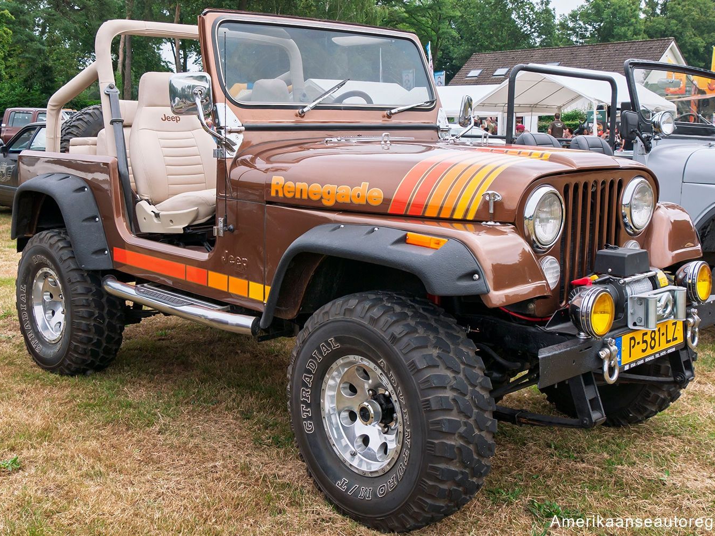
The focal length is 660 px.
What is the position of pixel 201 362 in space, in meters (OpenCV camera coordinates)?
(-1.08, 0.65, 4.57)

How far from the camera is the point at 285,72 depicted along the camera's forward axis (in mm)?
3476

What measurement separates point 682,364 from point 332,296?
63.7 inches

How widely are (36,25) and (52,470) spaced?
36.6 meters

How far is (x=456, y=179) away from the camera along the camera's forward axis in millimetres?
2525

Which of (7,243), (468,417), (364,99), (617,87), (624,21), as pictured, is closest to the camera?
(468,417)

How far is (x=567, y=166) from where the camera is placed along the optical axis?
255 cm

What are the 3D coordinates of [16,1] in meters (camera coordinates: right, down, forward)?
(-16.79, -13.11, 32.72)

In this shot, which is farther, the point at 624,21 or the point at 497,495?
the point at 624,21

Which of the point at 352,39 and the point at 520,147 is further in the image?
the point at 352,39

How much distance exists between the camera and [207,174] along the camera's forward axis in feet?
14.8

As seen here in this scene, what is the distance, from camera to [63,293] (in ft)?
13.4

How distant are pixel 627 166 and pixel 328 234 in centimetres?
134

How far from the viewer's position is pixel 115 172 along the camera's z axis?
12.7ft

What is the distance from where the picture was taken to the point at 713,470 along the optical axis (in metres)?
3.09

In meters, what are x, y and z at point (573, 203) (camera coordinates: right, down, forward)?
(0.87, -0.26, 2.63)

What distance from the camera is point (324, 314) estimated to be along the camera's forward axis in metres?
2.66

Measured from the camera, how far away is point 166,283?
3.68 meters

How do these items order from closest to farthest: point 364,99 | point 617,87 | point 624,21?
point 364,99 → point 617,87 → point 624,21

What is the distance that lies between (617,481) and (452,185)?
1602mm

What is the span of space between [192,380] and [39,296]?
1.20 meters

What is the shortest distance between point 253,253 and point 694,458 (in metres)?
2.36

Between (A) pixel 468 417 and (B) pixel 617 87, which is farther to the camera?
(B) pixel 617 87
